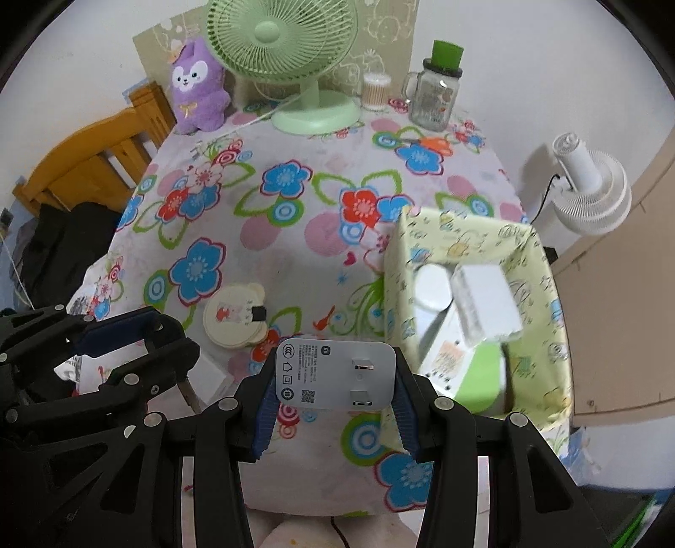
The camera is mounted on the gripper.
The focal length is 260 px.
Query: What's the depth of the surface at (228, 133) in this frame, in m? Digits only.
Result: 0.413
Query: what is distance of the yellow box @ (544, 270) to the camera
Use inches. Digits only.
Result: 7.4
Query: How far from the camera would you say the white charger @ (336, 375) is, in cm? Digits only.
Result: 9.4
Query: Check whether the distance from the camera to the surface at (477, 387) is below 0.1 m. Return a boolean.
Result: false
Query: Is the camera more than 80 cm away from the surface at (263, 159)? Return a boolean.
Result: false
